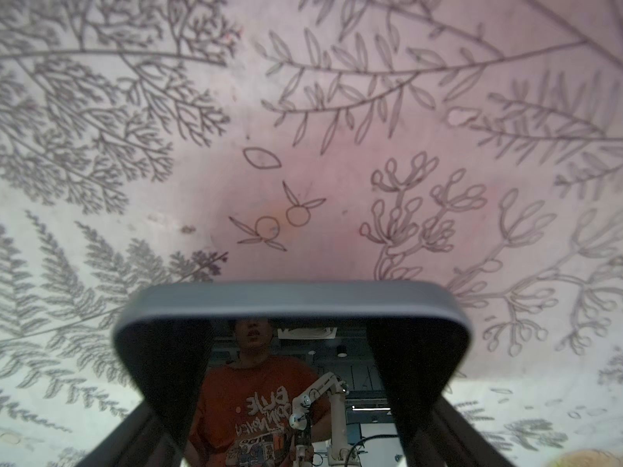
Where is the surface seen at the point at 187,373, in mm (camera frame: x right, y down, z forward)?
(-35, 37, 72)

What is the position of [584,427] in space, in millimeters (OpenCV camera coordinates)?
(115, 77, 122)

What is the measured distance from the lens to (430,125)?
6.2 cm

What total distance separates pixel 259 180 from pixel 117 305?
6.0 cm

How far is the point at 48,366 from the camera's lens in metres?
0.087

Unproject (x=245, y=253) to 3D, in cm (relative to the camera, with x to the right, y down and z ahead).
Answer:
(-1.9, 0.5, 7.3)

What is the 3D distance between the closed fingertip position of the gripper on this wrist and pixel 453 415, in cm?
5.1

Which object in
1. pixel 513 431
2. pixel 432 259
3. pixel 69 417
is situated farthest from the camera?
pixel 513 431

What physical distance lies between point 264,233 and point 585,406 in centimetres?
14.6

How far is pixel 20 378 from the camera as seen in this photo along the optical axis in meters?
0.089

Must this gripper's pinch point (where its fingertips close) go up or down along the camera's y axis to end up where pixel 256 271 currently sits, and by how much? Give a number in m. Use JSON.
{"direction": "up", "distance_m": 0.038}

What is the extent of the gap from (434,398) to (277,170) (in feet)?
0.222

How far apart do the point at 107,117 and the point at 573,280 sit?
5.29 inches

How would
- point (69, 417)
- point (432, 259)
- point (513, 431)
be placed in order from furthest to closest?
point (513, 431) → point (69, 417) → point (432, 259)

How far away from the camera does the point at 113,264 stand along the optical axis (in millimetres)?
72

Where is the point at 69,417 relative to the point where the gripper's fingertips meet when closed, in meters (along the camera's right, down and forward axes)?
(-0.090, 0.021, 0.005)

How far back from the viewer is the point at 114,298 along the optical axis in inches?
3.03

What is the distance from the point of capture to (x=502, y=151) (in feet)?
0.216

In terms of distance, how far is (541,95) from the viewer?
0.061m

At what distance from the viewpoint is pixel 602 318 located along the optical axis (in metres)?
0.094

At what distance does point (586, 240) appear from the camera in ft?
0.260

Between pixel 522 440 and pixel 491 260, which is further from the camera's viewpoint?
pixel 522 440

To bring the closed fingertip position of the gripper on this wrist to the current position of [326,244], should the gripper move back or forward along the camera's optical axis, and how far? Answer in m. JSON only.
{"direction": "back", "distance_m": 0.022}

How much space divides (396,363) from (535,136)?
0.065 metres

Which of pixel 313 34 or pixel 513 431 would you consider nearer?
pixel 313 34
